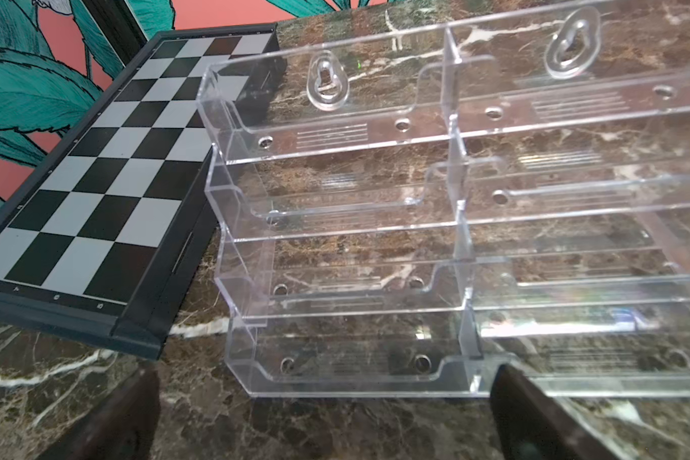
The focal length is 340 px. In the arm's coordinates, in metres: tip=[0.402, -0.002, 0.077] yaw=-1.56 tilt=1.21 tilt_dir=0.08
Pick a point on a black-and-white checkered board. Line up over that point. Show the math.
Black-and-white checkered board: at (77, 245)
Spot straight below the gripper: (349, 428)
Error right in the picture ~ -0.137 m
Error up in the picture ~ 0.075 m
Picture right, in the arm's axes = (cos(yaw), sin(yaw)) = (cos(-1.56), sin(-1.56)) = (0.011, -1.000)
Picture up, in the arm's axes = (-sin(yaw), cos(yaw)) = (1.000, 0.011)
Move = error right * picture right + error up * picture up = -0.137 * (0.011, -1.000) + 0.075 * (1.000, 0.011) = (0.073, 0.138) m
Target = tip + move = (0.402, -0.002) + (0.073, 0.138) = (0.475, 0.136) m
Distance to move = sqrt(0.073**2 + 0.138**2) = 0.156 m
Lined up to begin with (within 0.02 m)? 0.156 >= 0.02, so no
